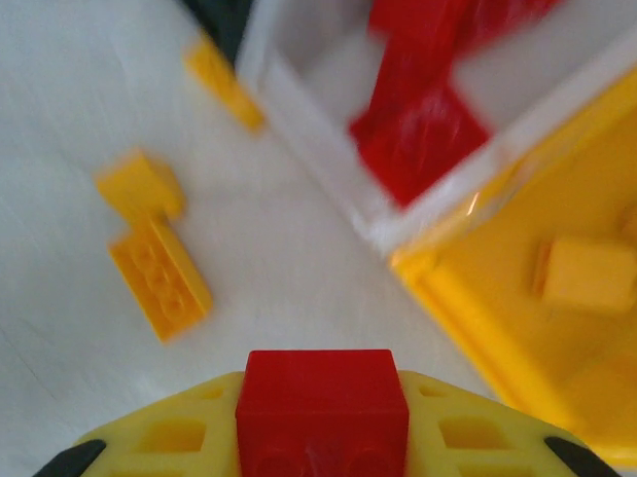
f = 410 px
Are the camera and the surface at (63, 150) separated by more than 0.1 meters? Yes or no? Yes
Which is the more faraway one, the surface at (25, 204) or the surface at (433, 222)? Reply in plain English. Comparing the surface at (433, 222) and the surface at (25, 204), the more distant object is the surface at (25, 204).
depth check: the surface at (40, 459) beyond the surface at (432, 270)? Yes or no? Yes
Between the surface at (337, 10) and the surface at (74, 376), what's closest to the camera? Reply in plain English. The nearer to the camera, of the surface at (337, 10) and the surface at (74, 376), is the surface at (337, 10).
